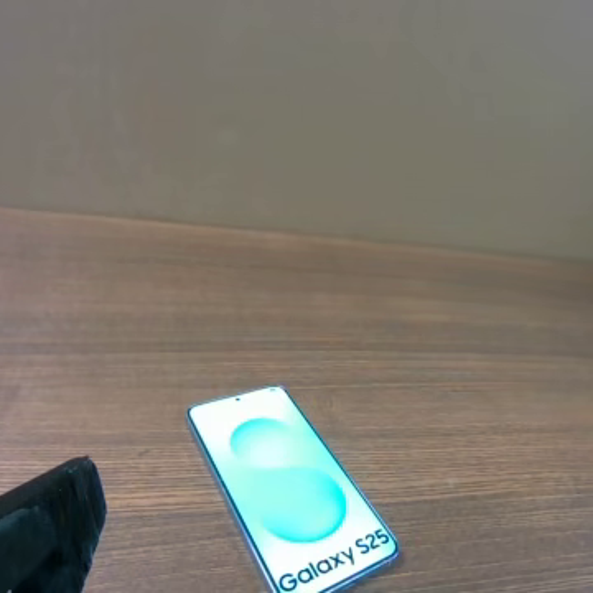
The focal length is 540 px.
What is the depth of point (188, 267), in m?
0.507
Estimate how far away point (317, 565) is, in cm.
26.5
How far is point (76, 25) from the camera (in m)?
0.470
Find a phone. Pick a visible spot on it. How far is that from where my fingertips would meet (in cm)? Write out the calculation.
Where the fingertips would meet: pixel (364, 486), depth: about 9.5 cm
Phone: pixel (323, 542), depth: about 27.7 cm
Forward = object depth - fingertip depth = 27.7 - 9.5 = 18.2 cm
Right of the fingertips: about -2.3 cm
Down from the fingertips: about 9.4 cm
Straight-line distance = sqrt(forward^2 + right^2 + down^2) = sqrt(18.2^2 + (-2.3)^2 + 9.4^2) = 20.6 cm
